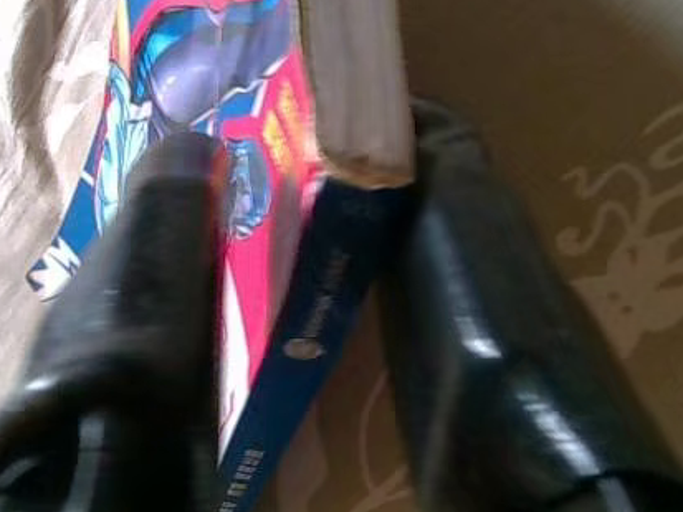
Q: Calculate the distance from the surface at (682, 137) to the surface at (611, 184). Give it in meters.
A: About 0.014 m apart.
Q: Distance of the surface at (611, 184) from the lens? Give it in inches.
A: Somewhere near 4.9 in.
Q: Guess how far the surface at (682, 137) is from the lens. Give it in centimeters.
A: About 11.8 cm.
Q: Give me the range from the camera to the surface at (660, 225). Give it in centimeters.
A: 12.0 cm.
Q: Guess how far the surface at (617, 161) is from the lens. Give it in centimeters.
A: Somewhere near 12.3 cm.
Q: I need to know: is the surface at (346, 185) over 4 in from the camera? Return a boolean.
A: False
